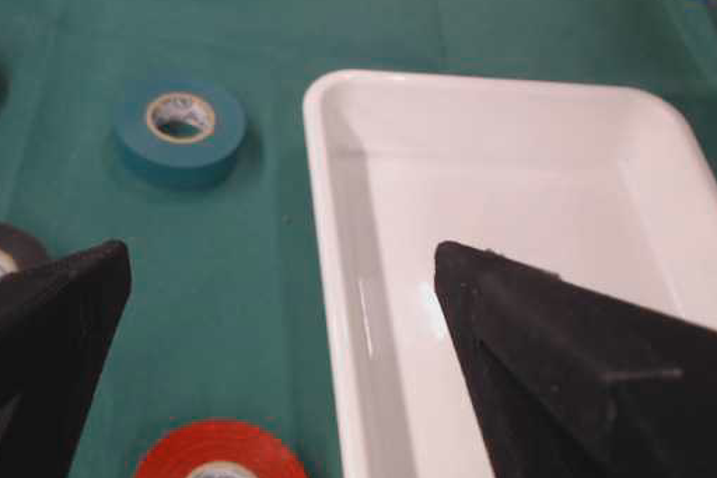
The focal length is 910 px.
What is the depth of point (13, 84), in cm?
49.5
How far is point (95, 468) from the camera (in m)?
0.37
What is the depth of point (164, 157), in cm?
45.7
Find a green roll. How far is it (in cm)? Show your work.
Position in the image: (178, 126)
Edges: (114, 117), (237, 147)
Size in pixels = √((237 − 114)² + (147 − 117)²) = 127 px
True size ≈ 6.5 cm
Distance from the camera = focal length × true size ÷ size in pixels = 910 × 6.5 ÷ 127 = 46.6 cm
